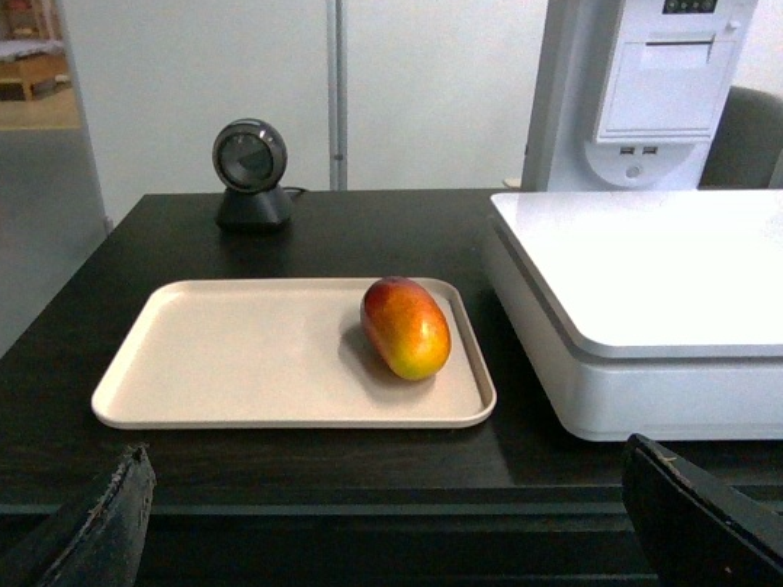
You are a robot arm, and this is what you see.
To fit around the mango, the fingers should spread 59 mm.
